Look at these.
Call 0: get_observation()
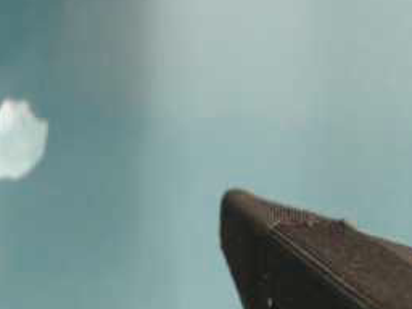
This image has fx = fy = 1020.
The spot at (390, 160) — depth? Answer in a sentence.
It's 25.4 cm away.
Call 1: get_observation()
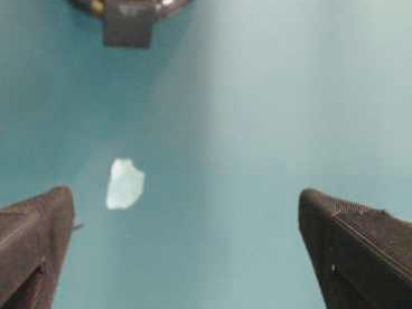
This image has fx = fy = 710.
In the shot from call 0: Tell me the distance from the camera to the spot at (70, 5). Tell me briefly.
Roughly 24.3 cm.
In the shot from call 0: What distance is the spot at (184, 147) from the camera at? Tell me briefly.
About 24.2 cm.
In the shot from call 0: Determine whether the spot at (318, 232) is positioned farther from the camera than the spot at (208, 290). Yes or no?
no
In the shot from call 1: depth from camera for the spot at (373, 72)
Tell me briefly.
About 28.4 cm.
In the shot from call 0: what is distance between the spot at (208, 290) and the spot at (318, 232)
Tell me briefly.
Around 9.6 cm, point to point.
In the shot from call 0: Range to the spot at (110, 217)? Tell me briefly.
Depth: 23.3 cm.
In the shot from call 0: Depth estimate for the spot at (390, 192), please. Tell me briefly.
Roughly 25.2 cm.
